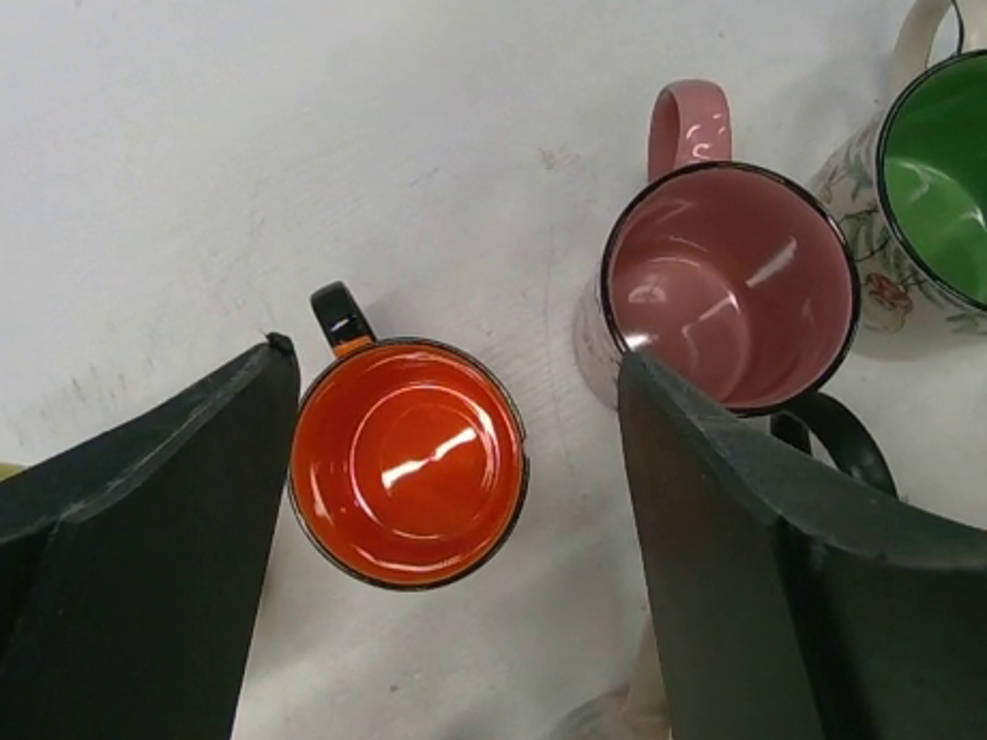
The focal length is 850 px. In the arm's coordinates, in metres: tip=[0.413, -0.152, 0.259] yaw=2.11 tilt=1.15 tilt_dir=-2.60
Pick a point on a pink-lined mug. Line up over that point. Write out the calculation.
Pink-lined mug: at (726, 275)
Where the gripper would land: (483, 446)
Gap right in the picture ≈ 0.107 m
Gap up in the picture ≈ 0.074 m
Picture right, in the arm's axes = (cos(yaw), sin(yaw)) = (cos(2.11), sin(2.11)) = (-0.513, 0.858)
Picture up, in the arm's axes = (-sin(yaw), cos(yaw)) = (-0.858, -0.513)
Move = gap right · picture right + gap up · picture up = 0.107 · (-0.513, 0.858) + 0.074 · (-0.858, -0.513) = (-0.118, 0.054) m
New position = tip + move = (0.413, -0.152) + (-0.118, 0.054) = (0.295, -0.098) m
Length of the move = √((-0.118)² + 0.054²) = 0.130 m
Lined up before the move (within 0.02 m)? 0.130 ≥ 0.02, so no
